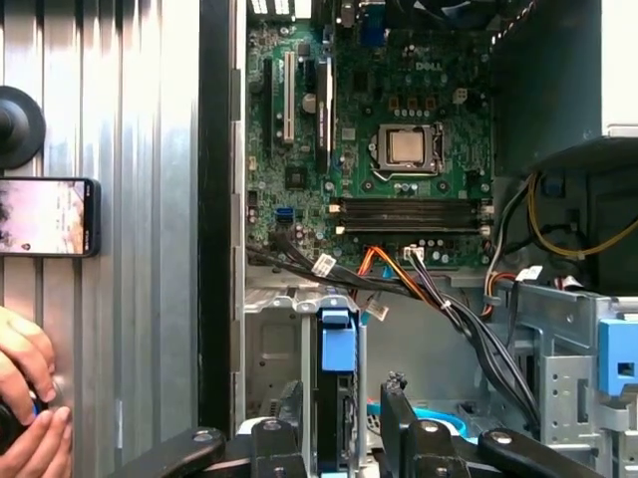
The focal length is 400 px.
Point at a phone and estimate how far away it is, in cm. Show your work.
Pixel: (50, 214)
Opposite edges: (50, 177), (50, 256)
Size in pixels = 256 - 177 = 79 px
Actual size ≈ 7.8 cm
Distance = focal length · actual size / size in pixels = 400 · 7.8 / 79 = 39.5 cm
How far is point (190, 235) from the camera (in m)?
0.40
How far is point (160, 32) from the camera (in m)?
0.40
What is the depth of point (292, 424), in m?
0.11
